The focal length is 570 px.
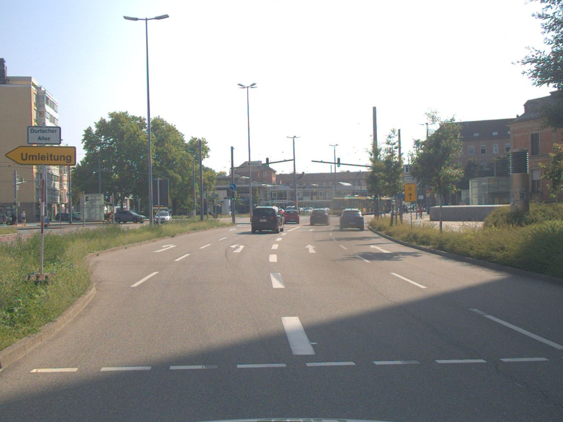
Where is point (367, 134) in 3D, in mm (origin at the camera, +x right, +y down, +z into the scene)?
(7088, -6055, 46994)

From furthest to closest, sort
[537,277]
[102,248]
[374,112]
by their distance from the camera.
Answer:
[374,112], [102,248], [537,277]

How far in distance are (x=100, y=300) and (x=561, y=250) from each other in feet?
32.6

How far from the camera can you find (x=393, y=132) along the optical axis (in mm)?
35478

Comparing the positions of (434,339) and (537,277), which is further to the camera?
(537,277)

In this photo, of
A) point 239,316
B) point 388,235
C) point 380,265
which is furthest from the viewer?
point 388,235

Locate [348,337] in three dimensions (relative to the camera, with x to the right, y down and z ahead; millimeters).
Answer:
(819, 1476, 6966)

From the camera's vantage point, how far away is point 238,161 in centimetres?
5463

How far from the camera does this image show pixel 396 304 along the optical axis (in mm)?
9449

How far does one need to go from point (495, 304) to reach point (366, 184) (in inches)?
1520

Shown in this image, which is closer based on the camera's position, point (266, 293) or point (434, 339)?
point (434, 339)

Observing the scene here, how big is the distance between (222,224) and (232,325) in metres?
39.9

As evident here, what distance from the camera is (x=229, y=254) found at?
20.1m

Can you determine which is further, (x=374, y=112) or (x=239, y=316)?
(x=374, y=112)

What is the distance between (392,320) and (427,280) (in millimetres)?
4916

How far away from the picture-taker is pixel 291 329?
7.56m

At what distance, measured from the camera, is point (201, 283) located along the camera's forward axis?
12020 mm

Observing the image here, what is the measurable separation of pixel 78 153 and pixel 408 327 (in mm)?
6567

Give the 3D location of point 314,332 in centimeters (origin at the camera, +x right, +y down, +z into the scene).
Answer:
(42, 147, 723)

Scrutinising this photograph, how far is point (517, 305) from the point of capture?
943 centimetres

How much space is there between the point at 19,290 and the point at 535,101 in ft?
39.5

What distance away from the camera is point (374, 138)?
5497 centimetres

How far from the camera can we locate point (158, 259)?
18.2m
